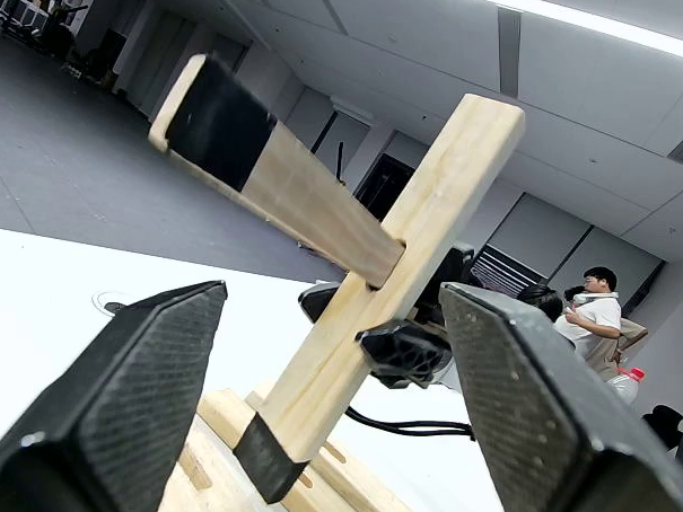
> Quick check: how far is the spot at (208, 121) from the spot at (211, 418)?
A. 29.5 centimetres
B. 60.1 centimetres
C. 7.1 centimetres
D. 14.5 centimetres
A
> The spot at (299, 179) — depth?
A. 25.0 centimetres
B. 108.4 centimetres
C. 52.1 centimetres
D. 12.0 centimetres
D
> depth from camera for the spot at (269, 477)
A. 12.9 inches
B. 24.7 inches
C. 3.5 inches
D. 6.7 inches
D
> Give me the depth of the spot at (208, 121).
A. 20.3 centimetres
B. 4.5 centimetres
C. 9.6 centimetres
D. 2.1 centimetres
C
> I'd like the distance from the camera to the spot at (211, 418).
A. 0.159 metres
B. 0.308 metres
B
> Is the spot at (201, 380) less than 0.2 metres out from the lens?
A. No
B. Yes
B
